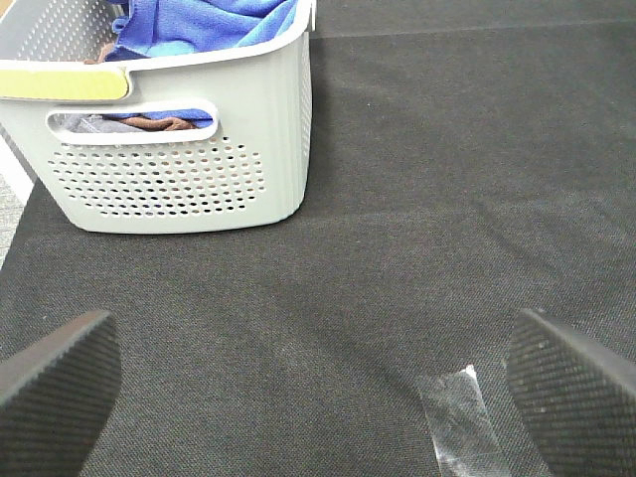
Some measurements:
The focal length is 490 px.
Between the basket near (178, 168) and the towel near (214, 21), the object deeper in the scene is the towel.
